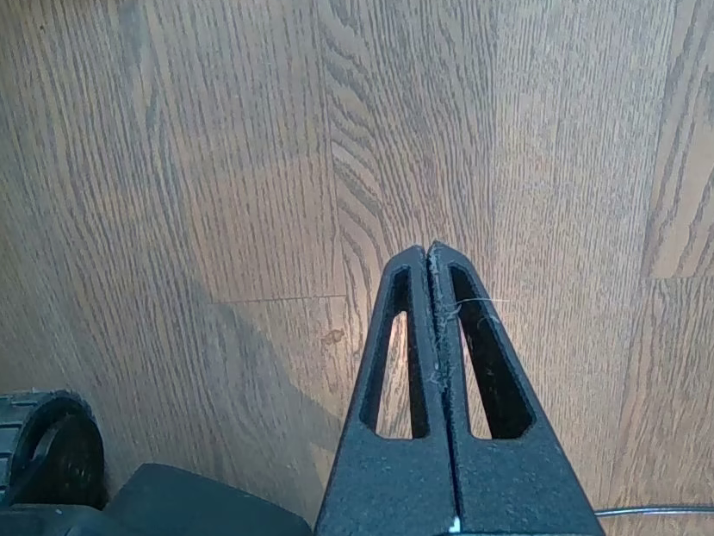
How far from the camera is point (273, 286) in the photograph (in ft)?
1.564

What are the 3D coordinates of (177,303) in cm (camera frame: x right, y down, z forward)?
(-15.5, 3.2, 48.9)

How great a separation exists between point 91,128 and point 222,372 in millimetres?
230

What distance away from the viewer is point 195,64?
41.3cm

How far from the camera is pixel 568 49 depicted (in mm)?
390

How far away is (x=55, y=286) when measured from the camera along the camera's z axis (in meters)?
0.491

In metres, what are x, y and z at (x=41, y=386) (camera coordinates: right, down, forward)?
(-0.297, 0.112, 0.532)

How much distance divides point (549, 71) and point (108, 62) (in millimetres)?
320

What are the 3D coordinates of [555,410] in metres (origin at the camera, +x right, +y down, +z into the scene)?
(0.184, 0.132, 0.500)

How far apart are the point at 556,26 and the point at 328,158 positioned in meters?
0.188

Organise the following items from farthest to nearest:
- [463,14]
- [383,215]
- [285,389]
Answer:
[285,389] > [383,215] > [463,14]

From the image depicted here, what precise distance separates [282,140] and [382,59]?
95 millimetres

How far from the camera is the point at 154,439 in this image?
548 millimetres

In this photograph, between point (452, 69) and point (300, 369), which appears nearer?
point (452, 69)

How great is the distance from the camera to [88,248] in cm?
47.6

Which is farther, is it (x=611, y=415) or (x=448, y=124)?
(x=611, y=415)

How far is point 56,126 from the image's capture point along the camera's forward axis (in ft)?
1.436

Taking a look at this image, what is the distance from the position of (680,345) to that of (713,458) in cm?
13.8

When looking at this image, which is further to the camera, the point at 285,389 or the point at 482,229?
the point at 285,389

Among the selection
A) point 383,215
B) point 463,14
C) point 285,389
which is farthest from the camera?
point 285,389

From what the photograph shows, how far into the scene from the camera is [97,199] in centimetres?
45.8

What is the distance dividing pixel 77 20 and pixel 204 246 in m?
0.183

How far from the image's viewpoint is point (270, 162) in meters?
0.437
